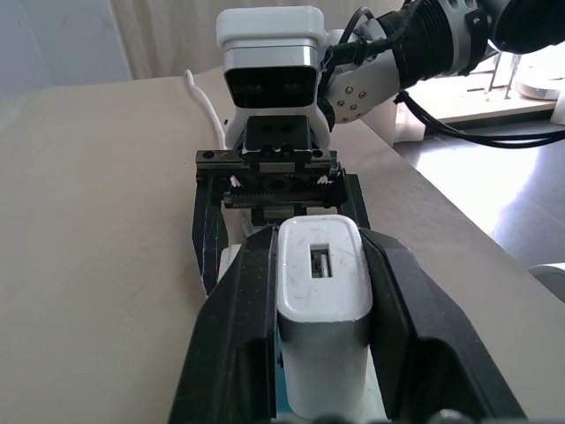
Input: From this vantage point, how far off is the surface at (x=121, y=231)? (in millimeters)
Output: 255
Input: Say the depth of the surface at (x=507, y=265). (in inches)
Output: 7.8
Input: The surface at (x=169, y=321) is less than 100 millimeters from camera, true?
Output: no
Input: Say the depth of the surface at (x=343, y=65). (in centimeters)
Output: 24.1
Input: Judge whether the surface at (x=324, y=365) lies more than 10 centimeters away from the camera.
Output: no
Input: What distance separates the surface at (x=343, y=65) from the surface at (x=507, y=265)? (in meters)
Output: 0.164
